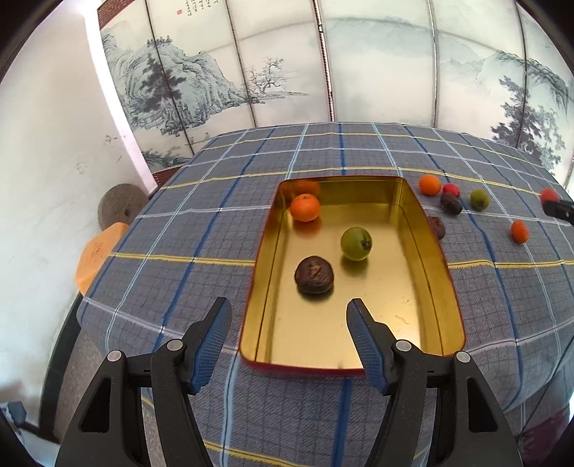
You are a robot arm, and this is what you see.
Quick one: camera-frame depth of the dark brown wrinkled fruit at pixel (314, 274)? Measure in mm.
209
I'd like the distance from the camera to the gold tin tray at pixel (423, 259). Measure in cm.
21.4
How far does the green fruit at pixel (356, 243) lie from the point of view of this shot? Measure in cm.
22.2
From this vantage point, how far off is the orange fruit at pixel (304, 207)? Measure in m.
0.280
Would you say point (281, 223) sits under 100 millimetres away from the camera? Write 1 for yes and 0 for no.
0
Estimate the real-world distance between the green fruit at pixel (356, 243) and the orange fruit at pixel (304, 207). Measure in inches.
3.5
